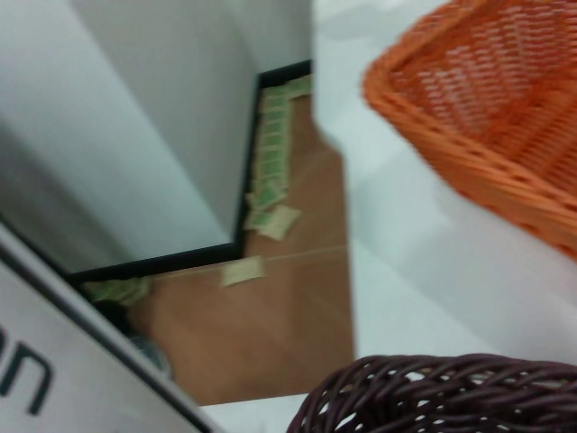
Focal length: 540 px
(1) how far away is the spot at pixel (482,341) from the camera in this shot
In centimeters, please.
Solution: Roughly 28.5 centimeters from the viewpoint.
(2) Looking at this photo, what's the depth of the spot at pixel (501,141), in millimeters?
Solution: It's about 380 millimeters away.
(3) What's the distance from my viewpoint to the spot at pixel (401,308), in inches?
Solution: Looks like 12.5 inches.
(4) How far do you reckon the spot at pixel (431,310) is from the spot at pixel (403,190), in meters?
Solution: It's about 0.101 meters.
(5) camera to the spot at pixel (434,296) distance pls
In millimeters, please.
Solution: Maybe 313 millimeters.
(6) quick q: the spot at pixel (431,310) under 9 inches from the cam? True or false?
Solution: False.
